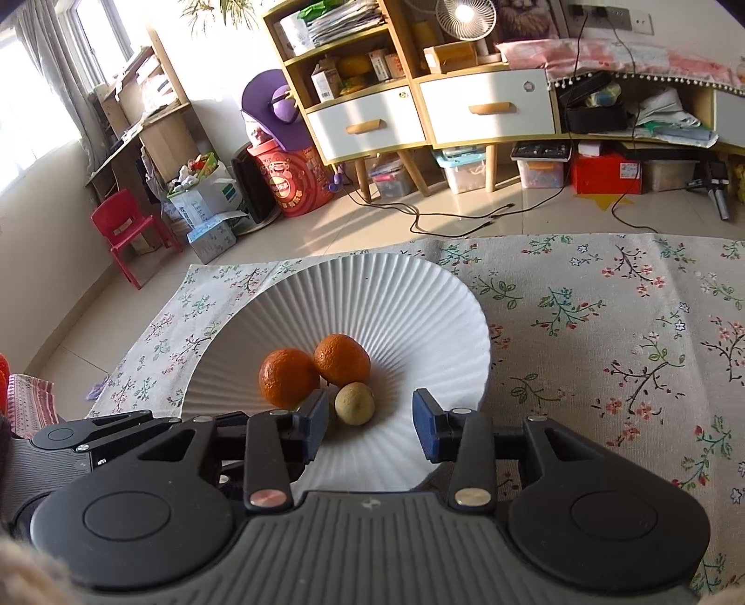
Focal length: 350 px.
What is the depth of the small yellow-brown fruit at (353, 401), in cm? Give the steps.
True size ≈ 2.5 cm
Edge pixels: (348, 384), (361, 425)
Size in pixels = sqrt((361 - 348)^2 + (425 - 384)^2) = 43 px
Depth = focal length * true size / size in pixels = 350 * 2.5 / 43 = 20.3 cm
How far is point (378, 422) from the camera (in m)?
0.195
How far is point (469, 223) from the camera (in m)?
0.939
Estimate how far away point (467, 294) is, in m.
0.204
